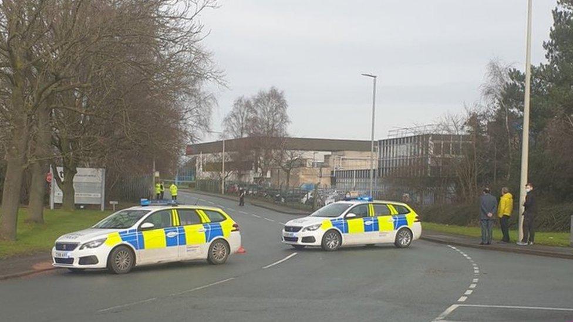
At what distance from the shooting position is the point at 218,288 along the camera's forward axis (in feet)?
41.3

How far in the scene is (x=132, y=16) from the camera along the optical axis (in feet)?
64.1

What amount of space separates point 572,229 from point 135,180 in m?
42.7

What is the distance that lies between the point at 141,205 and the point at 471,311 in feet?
31.3

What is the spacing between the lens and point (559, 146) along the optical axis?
32.0 m

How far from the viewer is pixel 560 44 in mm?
39719

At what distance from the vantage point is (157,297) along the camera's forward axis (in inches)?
450

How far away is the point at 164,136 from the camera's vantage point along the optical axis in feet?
108

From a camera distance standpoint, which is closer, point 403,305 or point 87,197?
point 403,305

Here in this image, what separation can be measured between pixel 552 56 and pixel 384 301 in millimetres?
34305

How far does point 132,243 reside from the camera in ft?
49.2

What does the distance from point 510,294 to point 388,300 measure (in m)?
2.29

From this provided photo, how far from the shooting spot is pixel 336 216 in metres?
20.9

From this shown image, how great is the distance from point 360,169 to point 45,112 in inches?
2004

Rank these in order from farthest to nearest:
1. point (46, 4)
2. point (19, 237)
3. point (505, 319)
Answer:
point (19, 237)
point (46, 4)
point (505, 319)

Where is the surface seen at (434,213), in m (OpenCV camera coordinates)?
(8.32, 2.93, 39.69)

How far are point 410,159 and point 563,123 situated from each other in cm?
1506

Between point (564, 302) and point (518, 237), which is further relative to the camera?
point (518, 237)

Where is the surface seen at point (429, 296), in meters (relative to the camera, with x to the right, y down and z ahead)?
(2.35, 2.23, 11.64)

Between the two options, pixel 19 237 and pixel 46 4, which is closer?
pixel 46 4

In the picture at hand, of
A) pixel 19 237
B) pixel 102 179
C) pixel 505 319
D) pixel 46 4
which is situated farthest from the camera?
pixel 102 179

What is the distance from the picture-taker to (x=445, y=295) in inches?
464

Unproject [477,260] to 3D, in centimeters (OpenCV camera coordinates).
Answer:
(496, 260, 1841)
